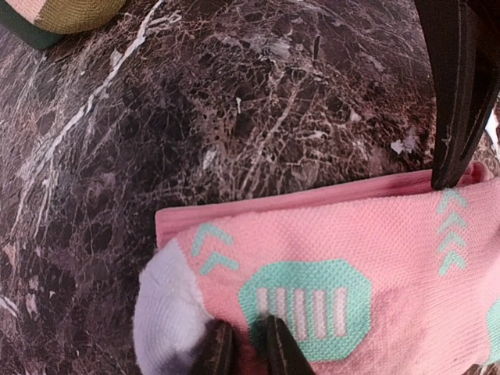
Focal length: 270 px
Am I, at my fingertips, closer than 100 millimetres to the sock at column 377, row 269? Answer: yes
